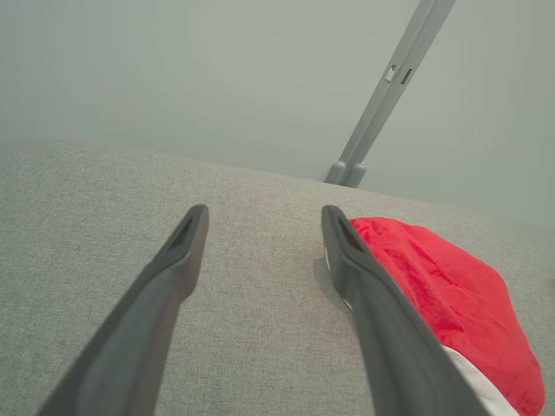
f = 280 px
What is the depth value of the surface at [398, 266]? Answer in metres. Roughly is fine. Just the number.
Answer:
0.28
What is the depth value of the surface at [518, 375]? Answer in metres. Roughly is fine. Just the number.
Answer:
0.24
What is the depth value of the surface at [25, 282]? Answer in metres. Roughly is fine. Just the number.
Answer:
0.21
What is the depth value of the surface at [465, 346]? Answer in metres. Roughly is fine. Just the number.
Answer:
0.25
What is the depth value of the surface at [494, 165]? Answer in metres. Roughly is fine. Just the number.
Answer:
0.84
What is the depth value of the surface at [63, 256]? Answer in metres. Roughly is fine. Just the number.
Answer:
0.24
